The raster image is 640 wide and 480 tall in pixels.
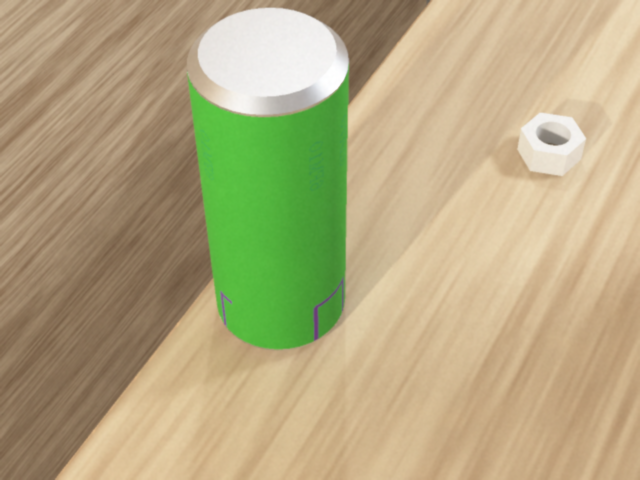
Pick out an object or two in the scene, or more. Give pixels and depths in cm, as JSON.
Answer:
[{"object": "can", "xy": [273, 172], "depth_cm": 36.2}]

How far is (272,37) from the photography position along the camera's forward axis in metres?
0.362

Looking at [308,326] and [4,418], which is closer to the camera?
[308,326]

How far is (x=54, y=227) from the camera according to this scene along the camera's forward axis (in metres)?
0.760

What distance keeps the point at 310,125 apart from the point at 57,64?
1.268ft

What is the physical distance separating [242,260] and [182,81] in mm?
471

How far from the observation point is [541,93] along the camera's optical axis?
54.4 centimetres

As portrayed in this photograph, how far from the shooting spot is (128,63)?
0.768 metres

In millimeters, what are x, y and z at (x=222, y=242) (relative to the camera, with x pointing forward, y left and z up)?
(401, 35, -1)

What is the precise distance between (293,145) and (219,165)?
0.029 meters

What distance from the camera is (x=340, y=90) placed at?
1.164 ft

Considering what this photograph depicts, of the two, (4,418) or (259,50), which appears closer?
(259,50)

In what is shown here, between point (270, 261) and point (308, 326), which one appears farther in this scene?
point (308, 326)

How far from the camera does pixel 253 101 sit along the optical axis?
34.3 centimetres

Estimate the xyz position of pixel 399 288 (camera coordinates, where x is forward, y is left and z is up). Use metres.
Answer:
(0.463, -0.033, -0.020)

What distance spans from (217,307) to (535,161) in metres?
0.163

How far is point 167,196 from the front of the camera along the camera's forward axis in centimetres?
89.3

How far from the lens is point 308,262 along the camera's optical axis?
401 millimetres
